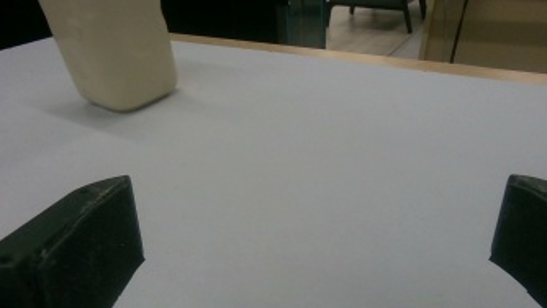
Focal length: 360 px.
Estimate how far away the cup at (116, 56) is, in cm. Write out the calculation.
True size ~ 9.6 cm
Edges: (63, 56), (172, 56)
Size in pixels = 172 - 63 = 109 px
Distance from the camera = focal length * true size / size in pixels = 360 * 9.6 / 109 = 31.7 cm
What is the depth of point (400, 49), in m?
2.717
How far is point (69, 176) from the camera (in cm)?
26.0
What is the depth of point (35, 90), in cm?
40.4
